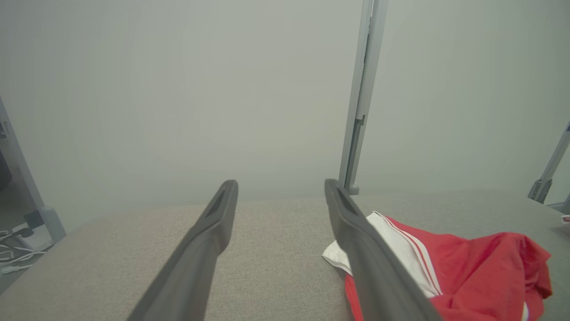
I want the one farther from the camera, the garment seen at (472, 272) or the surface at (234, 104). That would be the surface at (234, 104).
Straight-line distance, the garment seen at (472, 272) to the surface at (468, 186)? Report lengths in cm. Roughly 91.9 centimetres in a straight line.
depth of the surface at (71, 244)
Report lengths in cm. Roughly 35.7 centimetres from the viewpoint.
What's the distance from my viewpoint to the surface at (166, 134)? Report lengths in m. About 0.645 metres.
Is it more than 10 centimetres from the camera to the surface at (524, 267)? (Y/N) Y
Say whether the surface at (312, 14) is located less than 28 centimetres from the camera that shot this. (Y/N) N
